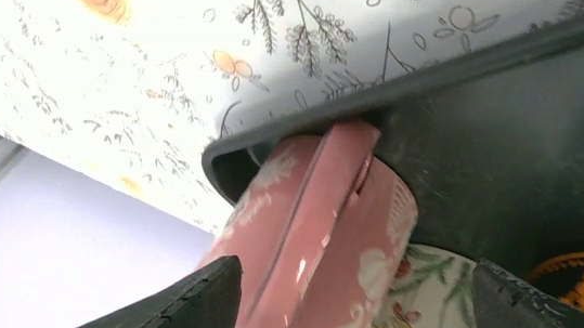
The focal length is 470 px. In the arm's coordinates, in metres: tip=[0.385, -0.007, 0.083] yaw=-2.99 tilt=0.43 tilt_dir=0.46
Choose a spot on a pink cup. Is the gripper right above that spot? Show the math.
Pink cup: pixel (322, 222)
Going straight down, the gripper lands at: (428, 112)
Error right in the picture ≈ -0.021 m
Error up in the picture ≈ -0.015 m
Picture right, in the arm's axes = (cos(yaw), sin(yaw)) = (cos(-2.99), sin(-2.99)) = (-0.989, -0.151)
Picture up, in the arm's axes = (-sin(yaw), cos(yaw)) = (0.151, -0.989)
Move = error right × picture right + error up × picture up = -0.021 × (-0.989, -0.151) + (-0.015) × (0.151, -0.989) = (0.019, 0.018) m
New position = tip + move = (0.385, -0.007) + (0.019, 0.018) = (0.404, 0.011) m
Length of the move = √(0.019² + 0.018²) = 0.026 m
Lined up (within 0.02 m)? 0.026 ≥ 0.02, so no
